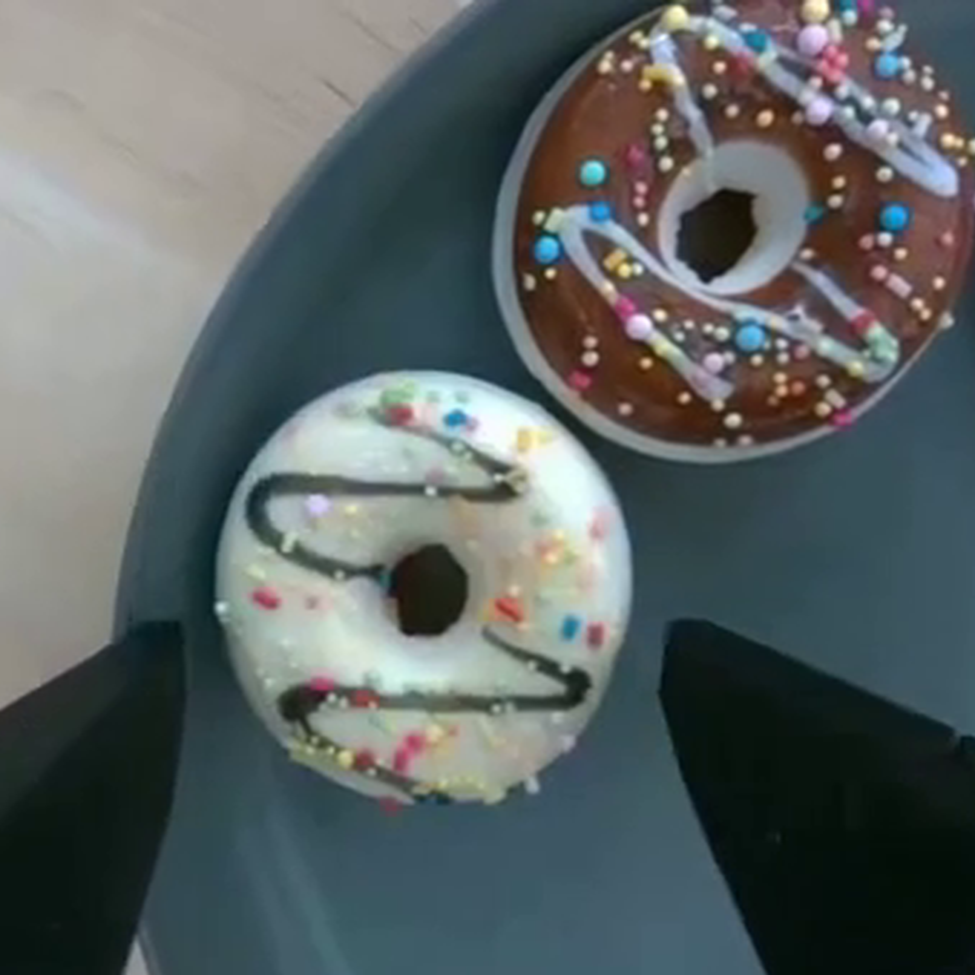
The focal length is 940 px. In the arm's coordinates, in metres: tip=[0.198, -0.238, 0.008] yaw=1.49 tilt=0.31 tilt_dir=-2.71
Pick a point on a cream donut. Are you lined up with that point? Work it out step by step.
Cream donut: at (424, 588)
Spot straight below the gripper: (447, 672)
Offset right in the image ~ -0.003 m
Offset up in the image ~ 0.010 m
Image right, in the arm's axes = (cos(yaw), sin(yaw)) = (cos(1.49), sin(1.49)) = (0.081, 0.997)
Image up, in the arm's axes = (-sin(yaw), cos(yaw)) = (-0.997, 0.081)
Move = offset right * image right + offset up * image up = -0.003 * (0.081, 0.997) + 0.010 * (-0.997, 0.081) = (-0.010, -0.002) m
Goal = tip + move = (0.198, -0.238) + (-0.010, -0.002) = (0.188, -0.240) m
Length of the move = sqrt((-0.010)**2 + (-0.002)**2) = 0.010 m
Lined up (within 0.02 m)? 0.010 < 0.02, so yes
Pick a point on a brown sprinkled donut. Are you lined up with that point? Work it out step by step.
Brown sprinkled donut: at (743, 214)
Spot straight below the gripper: (447, 672)
Offset right in the image ~ 0.032 m
Offset up in the image ~ 0.052 m
Image right, in the arm's axes = (cos(yaw), sin(yaw)) = (cos(1.49), sin(1.49)) = (0.081, 0.997)
Image up, in the arm's axes = (-sin(yaw), cos(yaw)) = (-0.997, 0.081)
Move = offset right * image right + offset up * image up = 0.032 * (0.081, 0.997) + 0.052 * (-0.997, 0.081) = (-0.049, 0.036) m
Goal = tip + move = (0.198, -0.238) + (-0.049, 0.036) = (0.149, -0.202) m
Length of the move = sqrt((-0.049)**2 + 0.036**2) = 0.061 m
Lined up (within 0.02 m)? 0.061 >= 0.02, so no
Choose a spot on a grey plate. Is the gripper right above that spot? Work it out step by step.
Grey plate: at (651, 864)
Spot straight below the gripper: (447, 672)
Offset right in the image ~ 0.025 m
Offset up in the image ~ -0.027 m
Image right, in the arm's axes = (cos(yaw), sin(yaw)) = (cos(1.49), sin(1.49)) = (0.081, 0.997)
Image up, in the arm's axes = (-sin(yaw), cos(yaw)) = (-0.997, 0.081)
Move = offset right * image right + offset up * image up = 0.025 * (0.081, 0.997) + (-0.027) * (-0.997, 0.081) = (0.029, 0.023) m
Goal = tip + move = (0.198, -0.238) + (0.029, 0.023) = (0.227, -0.215) m
Length of the move = sqrt(0.029**2 + 0.023**2) = 0.037 m
Lined up (within 0.02 m)? 0.037 >= 0.02, so no
